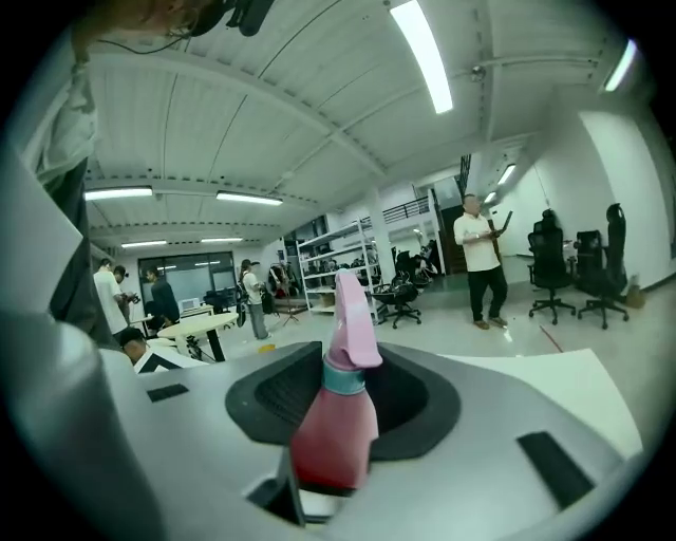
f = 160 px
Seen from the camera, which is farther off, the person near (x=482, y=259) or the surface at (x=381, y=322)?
surface at (x=381, y=322)
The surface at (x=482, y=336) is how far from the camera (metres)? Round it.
1.42
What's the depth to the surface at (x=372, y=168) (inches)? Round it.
101
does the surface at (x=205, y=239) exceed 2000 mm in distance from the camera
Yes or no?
Yes.
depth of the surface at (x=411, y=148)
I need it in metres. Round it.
2.29
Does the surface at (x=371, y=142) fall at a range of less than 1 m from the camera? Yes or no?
No.
